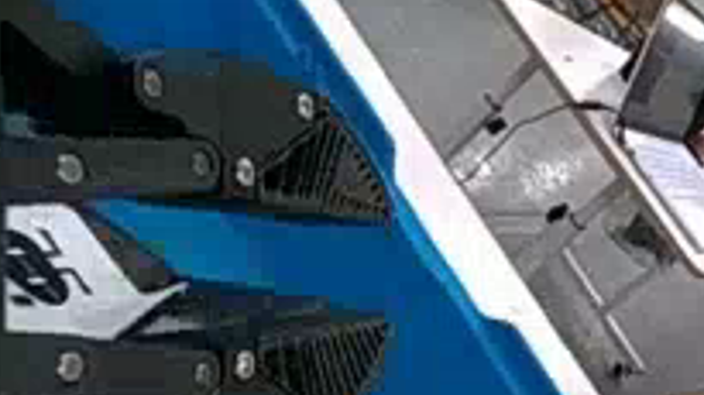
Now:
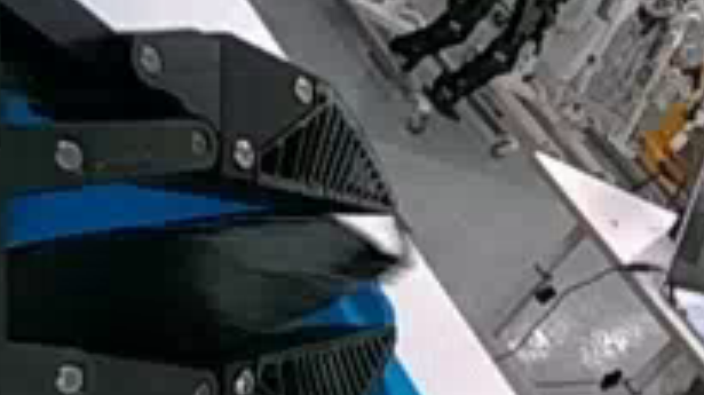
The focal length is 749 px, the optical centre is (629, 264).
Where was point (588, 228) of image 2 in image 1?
[542, 62]
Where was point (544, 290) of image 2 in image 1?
[494, 121]
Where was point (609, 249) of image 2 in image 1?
[562, 84]
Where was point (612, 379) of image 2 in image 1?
[558, 212]
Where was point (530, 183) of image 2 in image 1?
[477, 6]
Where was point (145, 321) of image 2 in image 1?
moved
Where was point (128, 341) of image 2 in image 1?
moved
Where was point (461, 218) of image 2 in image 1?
[404, 38]
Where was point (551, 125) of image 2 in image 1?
out of view
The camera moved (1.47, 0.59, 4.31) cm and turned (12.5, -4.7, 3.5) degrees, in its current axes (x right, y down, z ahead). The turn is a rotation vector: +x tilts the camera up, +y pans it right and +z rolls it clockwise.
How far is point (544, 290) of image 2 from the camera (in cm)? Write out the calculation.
Same point in image 1: (494, 121)
Lens distortion: small
Corrected for the turn = (494, 121) rotated by (-12.5, 4.7, -3.5) degrees = (555, 293)
Shift in x = 555 − 544 = 11 px
Pixels from centre = 555 − 629 = -74 px
Depth = (focal length × move right − pixels from centre × move ahead) / shift = (749 × 1.47 − (-74) × 4.31) / 11 = (1101.03 − (-318.94)) / 11 = 1419.97 / 11 = 129.1 cm
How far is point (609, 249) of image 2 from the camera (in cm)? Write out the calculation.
Same point in image 1: (562, 84)
Lens distortion: small
Corrected for the turn = (562, 84) rotated by (-12.5, 4.7, -3.5) degrees = (619, 254)
Shift in x = 619 − 609 = 10 px
Pixels from centre = 619 − 629 = -10 px
Depth = (focal length × move right − pixels from centre × move ahead) / shift = (749 × 1.47 − (-10) × 4.31) / 10 = (1101.03 − (-43.1)) / 10 = 1144.13 / 10 = 114.4 cm
